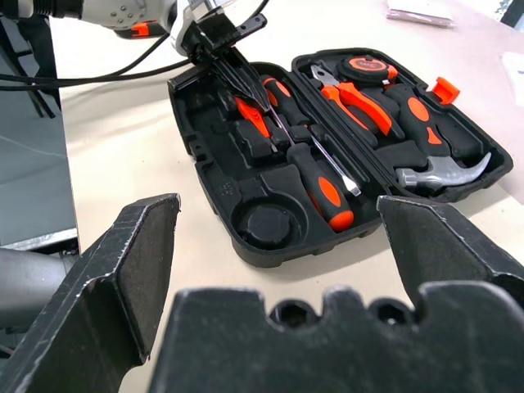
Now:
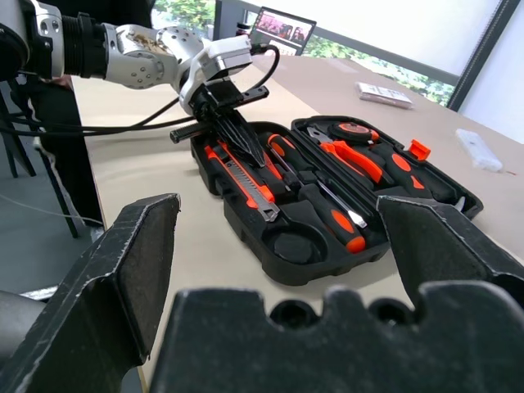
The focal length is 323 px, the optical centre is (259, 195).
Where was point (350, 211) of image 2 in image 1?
[343, 176]
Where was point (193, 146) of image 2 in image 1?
[174, 102]
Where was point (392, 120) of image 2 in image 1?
[423, 46]
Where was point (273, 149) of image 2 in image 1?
[267, 97]
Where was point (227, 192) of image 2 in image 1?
[200, 159]
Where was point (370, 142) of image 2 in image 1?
[385, 82]
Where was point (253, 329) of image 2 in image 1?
on the gripper
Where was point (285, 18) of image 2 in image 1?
out of view
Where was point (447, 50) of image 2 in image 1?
out of view
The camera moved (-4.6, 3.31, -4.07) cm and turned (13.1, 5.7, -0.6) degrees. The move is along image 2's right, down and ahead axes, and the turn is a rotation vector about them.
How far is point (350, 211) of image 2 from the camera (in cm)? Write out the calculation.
Match in image 1: (343, 176)
Lens distortion: small
Corrected for the turn = (343, 176) rotated by (-13.1, -5.7, 0.6) degrees = (310, 251)
Shift in x = 310 - 350 = -40 px
Pixels from centre = 310 - 259 = 51 px
Depth = (focal length * move right - pixels from centre * move ahead) / shift = (323 * (-4.6) - 51 * (-4.07)) / (-40) = (-1485.8 - (-207.57)) / (-40) = -1278.23 / (-40) = 32.0 cm
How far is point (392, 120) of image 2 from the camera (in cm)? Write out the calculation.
Match in image 1: (423, 46)
Lens distortion: small
Corrected for the turn = (423, 46) rotated by (-13.1, -5.7, 0.6) degrees = (376, 134)
Shift in x = 376 - 392 = -16 px
Pixels from centre = 376 - 259 = 117 px
Depth = (focal length * move right - pixels from centre * move ahead) / shift = (323 * (-4.6) - 117 * (-4.07)) / (-16) = (-1485.8 - (-476.19)) / (-16) = -1009.61 / (-16) = 63.1 cm
